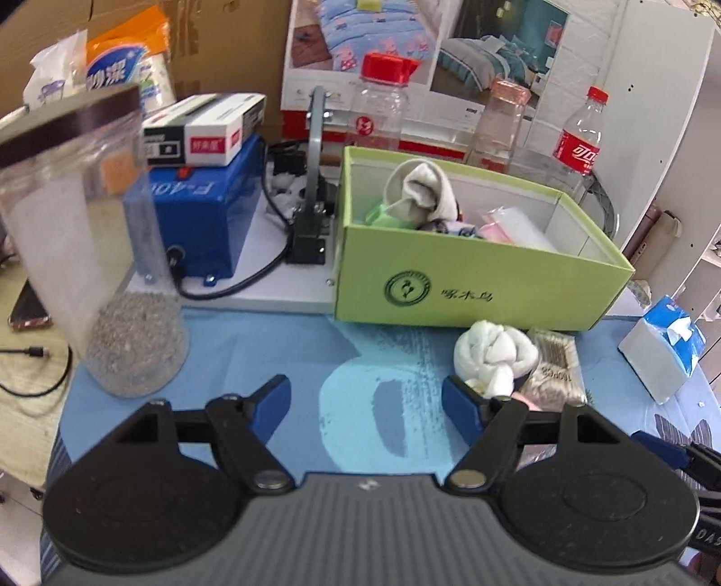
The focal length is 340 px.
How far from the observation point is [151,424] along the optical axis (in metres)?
0.077

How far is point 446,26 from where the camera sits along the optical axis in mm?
339

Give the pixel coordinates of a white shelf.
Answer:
(667, 135)

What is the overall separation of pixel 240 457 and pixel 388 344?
0.700 ft

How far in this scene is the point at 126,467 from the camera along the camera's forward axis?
51 millimetres

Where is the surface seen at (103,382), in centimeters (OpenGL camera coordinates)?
(-19.2, -6.0, -17.8)

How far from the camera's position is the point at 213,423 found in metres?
0.080

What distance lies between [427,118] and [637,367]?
1.451ft

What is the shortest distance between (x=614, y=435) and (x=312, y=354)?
21.9cm

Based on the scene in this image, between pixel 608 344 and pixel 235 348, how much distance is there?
39.3 cm

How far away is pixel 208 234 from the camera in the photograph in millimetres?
244

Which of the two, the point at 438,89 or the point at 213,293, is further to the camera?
the point at 438,89

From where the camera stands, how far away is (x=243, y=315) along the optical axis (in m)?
0.270

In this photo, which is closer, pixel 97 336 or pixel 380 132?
pixel 97 336

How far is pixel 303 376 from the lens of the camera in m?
0.241

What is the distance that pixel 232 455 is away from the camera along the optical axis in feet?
0.217

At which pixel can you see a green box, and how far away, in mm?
(473, 289), 250 mm

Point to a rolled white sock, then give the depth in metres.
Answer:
(494,356), 0.236 metres

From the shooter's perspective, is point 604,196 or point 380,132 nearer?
point 380,132

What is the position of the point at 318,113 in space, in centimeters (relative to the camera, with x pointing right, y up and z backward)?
(-5.4, 19.3, -30.7)
